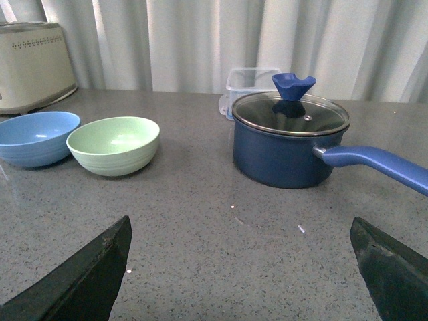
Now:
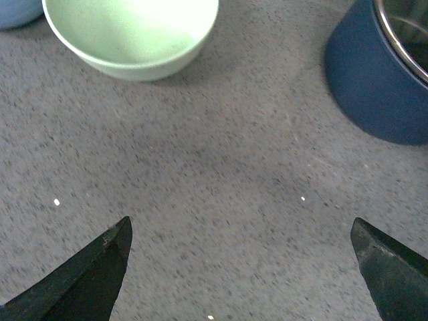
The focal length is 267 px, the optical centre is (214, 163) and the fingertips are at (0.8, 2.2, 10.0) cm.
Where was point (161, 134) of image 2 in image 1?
[126, 202]
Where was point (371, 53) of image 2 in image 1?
[249, 137]
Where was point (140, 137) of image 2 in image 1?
[111, 205]
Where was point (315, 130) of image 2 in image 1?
[234, 189]
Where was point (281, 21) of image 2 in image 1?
[206, 149]
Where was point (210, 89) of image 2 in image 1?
[161, 179]
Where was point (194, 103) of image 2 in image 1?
[150, 186]
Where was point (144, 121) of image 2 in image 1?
[115, 197]
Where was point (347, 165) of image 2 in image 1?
[260, 203]
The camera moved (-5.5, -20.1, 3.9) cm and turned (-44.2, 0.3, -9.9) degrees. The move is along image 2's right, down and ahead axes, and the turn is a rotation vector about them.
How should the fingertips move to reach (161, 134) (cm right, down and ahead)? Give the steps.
In image 1: (126, 202)
Lens distortion: small
Without the rotation = (126, 202) rotated by (44.2, -0.3, 9.9) degrees = (117, -52)
Shift in y = -52 − 134 = -186 px
Pixels from centre = -52 − 163 = -215 px
Depth = (focal length × move down − pixels from centre × move ahead) ÷ shift = (267 × (-20.1) − (-215) × 3.9) ÷ (-186) = (-5366.7 − (-838.5)) ÷ (-186) = -4528.2 ÷ (-186) = 24.3 cm
Right of the camera = (x − centre x) × depth ÷ focal length = (161 − 214) × 24.3 ÷ 267 = -4.8 cm
Down from the camera = (y − centre y) × depth ÷ focal length = (134 − 163) × 24.3 ÷ 267 = -2.6 cm
From the fingertips = (right, down, depth) − fingertips = (-4.8, -2.6, 24.3) − (0.8, 2.2, 10.0) = (-5.6, -4.8, 14.3) cm
Between the fingers? no
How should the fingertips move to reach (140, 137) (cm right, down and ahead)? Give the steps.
In image 1: (111, 205)
Lens distortion: small
Without the rotation = (111, 205) rotated by (44.2, -0.3, 9.9) degrees = (98, -51)
Shift in y = -51 − 137 = -188 px
Pixels from centre = -51 − 163 = -214 px
Depth = (focal length × move down − pixels from centre × move ahead) ÷ shift = (267 × (-20.1) − (-214) × 3.9) ÷ (-188) = (-5366.7 − (-834.6)) ÷ (-188) = -4532.1 ÷ (-188) = 24.1 cm
Right of the camera = (x − centre x) × depth ÷ focal length = (140 − 214) × 24.1 ÷ 267 = -6.7 cm
Down from the camera = (y − centre y) × depth ÷ focal length = (137 − 163) × 24.1 ÷ 267 = -2.3 cm
From the fingertips = (right, down, depth) − fingertips = (-6.7, -2.3, 24.1) − (0.8, 2.2, 10.0) = (-7.5, -4.5, 14.1) cm
Between the fingers? no
